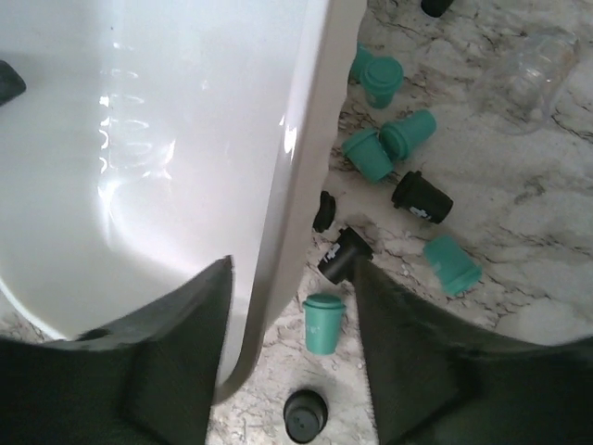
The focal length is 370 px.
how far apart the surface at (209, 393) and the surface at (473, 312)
It's about 264 mm.

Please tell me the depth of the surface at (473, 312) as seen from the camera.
I'd estimate 298 mm.

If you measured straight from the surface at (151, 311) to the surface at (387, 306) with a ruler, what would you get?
I get 60 mm.

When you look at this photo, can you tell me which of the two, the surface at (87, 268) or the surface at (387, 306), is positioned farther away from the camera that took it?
The surface at (87, 268) is the farther one.

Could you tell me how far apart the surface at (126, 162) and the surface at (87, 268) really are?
I get 66 mm.

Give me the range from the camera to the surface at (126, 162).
Its depth is about 215 mm.

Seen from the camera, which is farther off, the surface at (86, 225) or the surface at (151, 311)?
The surface at (86, 225) is deeper.

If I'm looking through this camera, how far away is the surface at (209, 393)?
97 mm.

